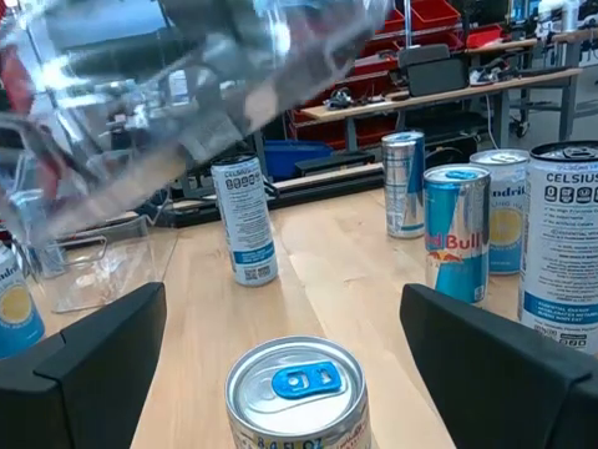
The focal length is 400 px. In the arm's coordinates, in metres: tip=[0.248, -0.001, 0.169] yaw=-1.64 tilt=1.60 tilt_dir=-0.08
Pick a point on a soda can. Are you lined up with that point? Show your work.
Soda can: pixel (578, 170)
Spot straight below the gripper: below the picture
Offset right in the picture ≈ 0.201 m
Offset up in the picture ≈ 0.157 m
Picture right, in the arm's axes = (cos(yaw), sin(yaw)) = (cos(-1.64), sin(-1.64)) = (-0.069, -0.998)
Picture up, in the arm's axes = (-sin(yaw), cos(yaw)) = (0.998, -0.069)
Move = offset right × picture right + offset up × picture up = 0.201 × (-0.069, -0.998) + 0.157 × (0.998, -0.069) = (0.143, -0.211) m
Target = tip + move = (0.248, -0.001) + (0.143, -0.211) = (0.391, -0.212) m
Length of the move = √(0.143² + (-0.211)²) = 0.255 m
Lined up (within 0.02 m)? 0.255 ≥ 0.02, so no
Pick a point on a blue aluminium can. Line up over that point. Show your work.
Blue aluminium can: pixel (457, 182)
Spot straight below the gripper: below the picture
Offset right in the picture ≈ 0.155 m
Offset up in the picture ≈ 0.224 m
Picture right, in the arm's axes = (cos(yaw), sin(yaw)) = (cos(-1.64), sin(-1.64)) = (-0.069, -0.998)
Picture up, in the arm's axes = (-sin(yaw), cos(yaw)) = (0.998, -0.069)
Move = offset right × picture right + offset up × picture up = 0.155 × (-0.069, -0.998) + 0.224 × (0.998, -0.069) = (0.213, -0.170) m
Target = tip + move = (0.248, -0.001) + (0.213, -0.170) = (0.461, -0.171) m
Length of the move = √(0.213² + (-0.170)²) = 0.273 m
Lined up already (within 0.02 m)? 0.273 ≥ 0.02, so no
